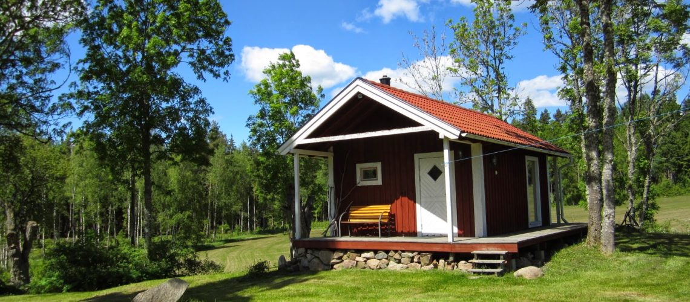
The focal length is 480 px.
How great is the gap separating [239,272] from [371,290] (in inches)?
234

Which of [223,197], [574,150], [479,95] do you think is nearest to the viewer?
[574,150]

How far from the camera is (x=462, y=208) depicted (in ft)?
35.3

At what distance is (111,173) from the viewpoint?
16.8 m

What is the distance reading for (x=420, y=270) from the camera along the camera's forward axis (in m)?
9.62

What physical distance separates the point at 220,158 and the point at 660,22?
3722 cm

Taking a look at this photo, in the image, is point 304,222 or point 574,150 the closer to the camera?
point 304,222

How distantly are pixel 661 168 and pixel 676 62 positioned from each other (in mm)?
45657

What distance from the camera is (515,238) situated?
964 centimetres

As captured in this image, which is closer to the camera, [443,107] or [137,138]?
[443,107]

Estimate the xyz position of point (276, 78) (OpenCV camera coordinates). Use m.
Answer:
(-3.02, -3.18, 21.27)

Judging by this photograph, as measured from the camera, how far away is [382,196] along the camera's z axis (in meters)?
11.8

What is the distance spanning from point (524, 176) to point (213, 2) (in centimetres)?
1293

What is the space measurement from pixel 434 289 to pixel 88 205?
37407mm

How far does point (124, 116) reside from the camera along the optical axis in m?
16.3

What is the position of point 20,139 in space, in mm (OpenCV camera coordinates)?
(-6979, -254, 10414)

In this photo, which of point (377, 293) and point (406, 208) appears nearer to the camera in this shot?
point (377, 293)

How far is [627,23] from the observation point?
57.6 feet

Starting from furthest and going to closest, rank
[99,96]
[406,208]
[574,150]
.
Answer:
1. [574,150]
2. [99,96]
3. [406,208]

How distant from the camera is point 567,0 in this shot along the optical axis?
50.9 feet

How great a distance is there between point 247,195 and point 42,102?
42.2 metres

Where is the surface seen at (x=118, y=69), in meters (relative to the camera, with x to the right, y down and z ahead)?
(-7.71, -2.80, 16.50)

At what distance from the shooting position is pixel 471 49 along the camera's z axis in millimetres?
23438
